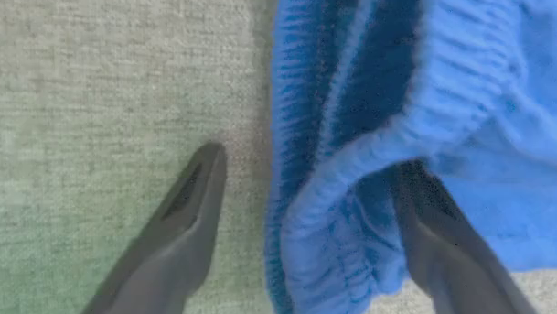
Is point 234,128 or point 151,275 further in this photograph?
point 234,128

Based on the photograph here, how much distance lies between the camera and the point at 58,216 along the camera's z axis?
88mm

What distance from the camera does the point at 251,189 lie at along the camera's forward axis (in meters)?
0.103

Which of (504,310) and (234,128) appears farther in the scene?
(234,128)

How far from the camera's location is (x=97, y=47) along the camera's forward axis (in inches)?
3.31

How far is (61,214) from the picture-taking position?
8.8 centimetres

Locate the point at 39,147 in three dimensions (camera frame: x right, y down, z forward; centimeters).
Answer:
(-4.5, -0.2, 8.4)

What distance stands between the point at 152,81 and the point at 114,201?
2.6 centimetres

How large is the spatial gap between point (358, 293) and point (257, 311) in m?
0.026

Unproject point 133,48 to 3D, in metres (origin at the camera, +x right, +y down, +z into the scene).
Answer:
(-0.028, -0.021, 0.086)

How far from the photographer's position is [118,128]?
0.290 ft

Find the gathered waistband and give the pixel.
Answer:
[347,215]

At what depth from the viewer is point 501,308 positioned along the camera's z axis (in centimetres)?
6.6

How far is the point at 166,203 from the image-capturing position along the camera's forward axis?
88 mm

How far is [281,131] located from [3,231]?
57 mm

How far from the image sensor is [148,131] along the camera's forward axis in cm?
9.0

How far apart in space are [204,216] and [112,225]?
0.068ft
